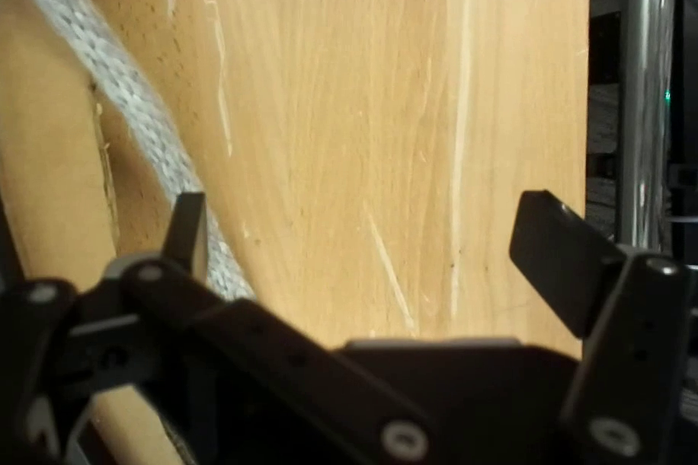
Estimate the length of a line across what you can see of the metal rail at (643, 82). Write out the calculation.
Real size ≈ 2.7 cm
Opposite edges: (621, 82), (671, 84)
Size in pixels = √((671 - 621)² + (84 - 82)²) = 50 px
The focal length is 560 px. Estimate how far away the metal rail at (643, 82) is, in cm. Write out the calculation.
Distance from the camera = focal length × real size / size in pixels = 560 × 2.7 / 50 = 30.2 cm
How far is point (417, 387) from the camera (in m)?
0.084
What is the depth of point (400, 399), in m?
0.072
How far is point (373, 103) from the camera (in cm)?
29.5
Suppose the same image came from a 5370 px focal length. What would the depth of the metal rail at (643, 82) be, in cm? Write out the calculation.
Distance from the camera = focal length × real size / size in pixels = 5370 × 2.7 / 50 = 290.0 cm
